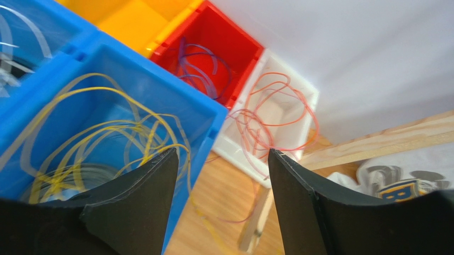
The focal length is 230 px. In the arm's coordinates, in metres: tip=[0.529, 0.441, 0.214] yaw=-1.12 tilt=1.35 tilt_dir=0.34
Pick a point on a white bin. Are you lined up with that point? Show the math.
White bin: at (277, 114)
Spot straight below the gripper: (190, 176)
Offset right in the image ≈ 0.190 m
Offset up in the image ≈ 0.157 m
Image right, in the arm's axes = (cos(yaw), sin(yaw)) = (cos(-1.12), sin(-1.12)) = (0.436, -0.900)
Image up, in the arm's axes = (-sin(yaw), cos(yaw)) = (0.900, 0.436)
Move = offset right × image right + offset up × image up = 0.190 × (0.436, -0.900) + 0.157 × (0.900, 0.436) = (0.224, -0.103) m
New position = tip + move = (0.529, 0.441) + (0.224, -0.103) = (0.753, 0.338) m
Length of the move = √(0.224² + (-0.103)²) = 0.247 m
Lined up (within 0.02 m)? 0.247 ≥ 0.02, so no
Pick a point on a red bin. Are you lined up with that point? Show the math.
Red bin: at (213, 50)
Spot straight below the gripper: (190, 176)
Offset right in the image ≈ 0.053 m
Offset up in the image ≈ 0.249 m
Image right, in the arm's axes = (cos(yaw), sin(yaw)) = (cos(-1.12), sin(-1.12)) = (0.436, -0.900)
Image up, in the arm's axes = (-sin(yaw), cos(yaw)) = (0.900, 0.436)
Move = offset right × image right + offset up × image up = 0.053 × (0.436, -0.900) + 0.249 × (0.900, 0.436) = (0.247, 0.061) m
New position = tip + move = (0.529, 0.441) + (0.247, 0.061) = (0.776, 0.502) m
Length of the move = √(0.247² + 0.061²) = 0.254 m
Lined up (within 0.02 m)? 0.254 ≥ 0.02, so no
